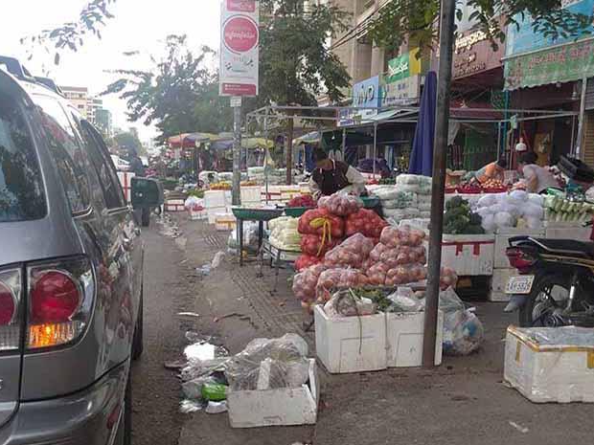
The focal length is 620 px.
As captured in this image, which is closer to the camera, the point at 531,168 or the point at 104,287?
the point at 104,287

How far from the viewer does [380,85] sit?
19.7 metres

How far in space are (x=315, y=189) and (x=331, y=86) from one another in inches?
340

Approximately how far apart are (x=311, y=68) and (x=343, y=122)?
2.28 m

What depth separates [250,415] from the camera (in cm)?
390

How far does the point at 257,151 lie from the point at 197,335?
2887 cm

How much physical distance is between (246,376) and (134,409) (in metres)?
0.97

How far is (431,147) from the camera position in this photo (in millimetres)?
7842

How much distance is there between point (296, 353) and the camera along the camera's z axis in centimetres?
436

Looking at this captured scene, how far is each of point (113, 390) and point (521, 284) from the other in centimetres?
392

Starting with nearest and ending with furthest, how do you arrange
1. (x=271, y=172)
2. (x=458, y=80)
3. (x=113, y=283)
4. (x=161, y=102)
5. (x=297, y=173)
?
(x=113, y=283) < (x=458, y=80) < (x=271, y=172) < (x=297, y=173) < (x=161, y=102)

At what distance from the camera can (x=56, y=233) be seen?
2.06m

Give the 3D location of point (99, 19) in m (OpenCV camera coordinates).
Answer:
(-1.47, -1.51, 4.56)

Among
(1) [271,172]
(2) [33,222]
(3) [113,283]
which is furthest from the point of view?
(1) [271,172]

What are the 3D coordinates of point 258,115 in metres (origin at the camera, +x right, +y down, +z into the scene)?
(-0.65, -1.79, 10.28)

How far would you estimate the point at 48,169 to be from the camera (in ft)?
7.22

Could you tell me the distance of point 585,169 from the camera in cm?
849

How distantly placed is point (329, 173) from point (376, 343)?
15.2 ft

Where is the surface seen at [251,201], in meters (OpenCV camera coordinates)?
(-1.05, -0.49, 14.22)

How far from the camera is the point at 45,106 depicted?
8.47 feet

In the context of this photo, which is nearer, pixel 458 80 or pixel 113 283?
pixel 113 283

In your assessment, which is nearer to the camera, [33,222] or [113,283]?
[33,222]

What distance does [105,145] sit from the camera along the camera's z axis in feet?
15.5
